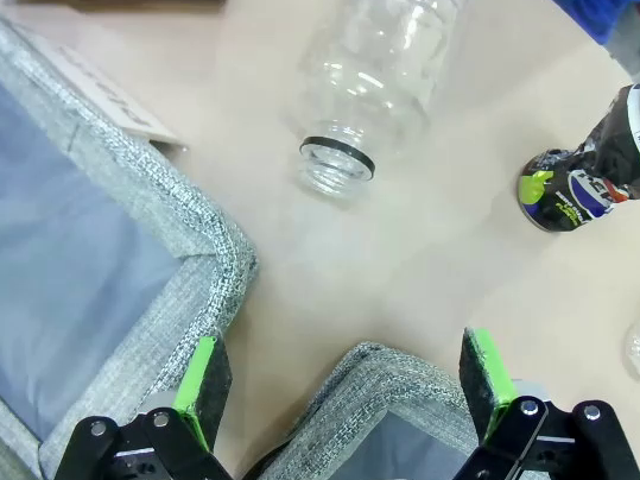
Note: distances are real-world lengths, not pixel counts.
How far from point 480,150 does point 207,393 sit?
0.787 ft

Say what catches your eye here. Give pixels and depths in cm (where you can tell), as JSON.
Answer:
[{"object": "black dented can", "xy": [612, 164], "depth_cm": 18.2}, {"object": "clear plastic bottle", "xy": [392, 44]}]

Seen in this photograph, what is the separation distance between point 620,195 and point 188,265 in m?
0.244

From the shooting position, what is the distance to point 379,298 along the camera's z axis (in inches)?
10.15

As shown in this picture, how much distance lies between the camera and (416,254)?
0.263 m

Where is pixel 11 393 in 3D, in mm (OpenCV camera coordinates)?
(-201, 101, 216)

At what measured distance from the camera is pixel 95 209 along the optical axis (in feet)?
0.782

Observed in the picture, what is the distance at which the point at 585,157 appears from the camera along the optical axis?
0.206 m

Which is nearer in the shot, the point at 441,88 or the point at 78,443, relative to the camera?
the point at 78,443

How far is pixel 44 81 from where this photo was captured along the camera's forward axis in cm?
14.9

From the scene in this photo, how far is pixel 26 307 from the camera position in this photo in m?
0.226

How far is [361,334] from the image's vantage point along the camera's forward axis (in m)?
0.254

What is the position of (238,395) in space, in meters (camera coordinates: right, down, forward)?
(-0.049, 0.092, 0.242)

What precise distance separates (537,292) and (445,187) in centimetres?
9.9

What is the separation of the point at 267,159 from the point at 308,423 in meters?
0.158

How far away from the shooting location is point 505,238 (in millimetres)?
272

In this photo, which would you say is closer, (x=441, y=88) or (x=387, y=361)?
(x=387, y=361)

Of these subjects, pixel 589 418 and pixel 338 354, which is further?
pixel 338 354
